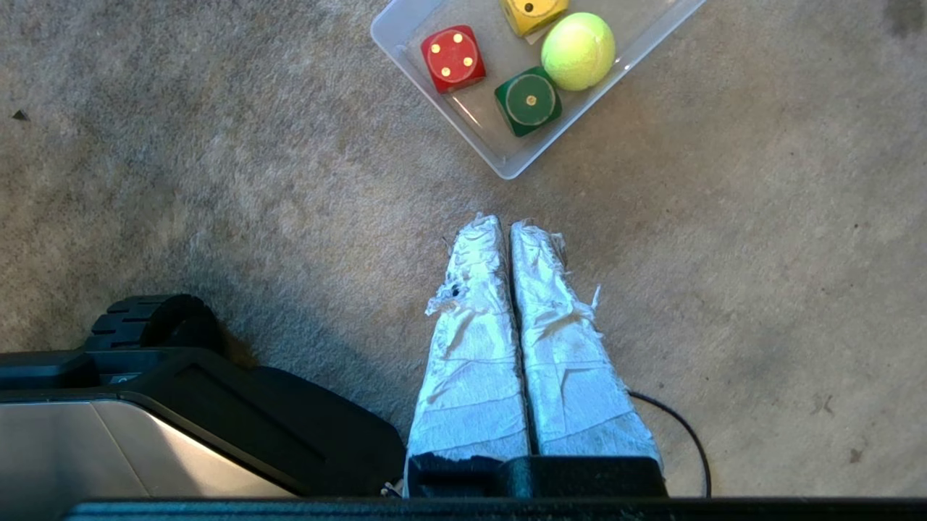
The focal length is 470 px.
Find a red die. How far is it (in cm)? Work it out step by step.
Position in the image: (452, 57)
Edge pixels: (443, 30), (463, 88)
Size in the image = √((463 − 443)² + (88 − 30)²) = 61 px
Actual size ≈ 5.2 cm
Distance from the camera = focal length × actual size / size in the image = 470 × 5.2 / 61 = 40.1 cm
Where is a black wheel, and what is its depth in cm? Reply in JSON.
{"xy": [156, 321], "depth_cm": 43.8}
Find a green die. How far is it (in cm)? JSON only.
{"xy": [529, 101], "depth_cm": 42.1}
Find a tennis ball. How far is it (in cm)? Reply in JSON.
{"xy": [579, 50], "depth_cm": 40.2}
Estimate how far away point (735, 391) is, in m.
0.544
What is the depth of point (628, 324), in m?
0.525
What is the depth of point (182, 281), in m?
0.526
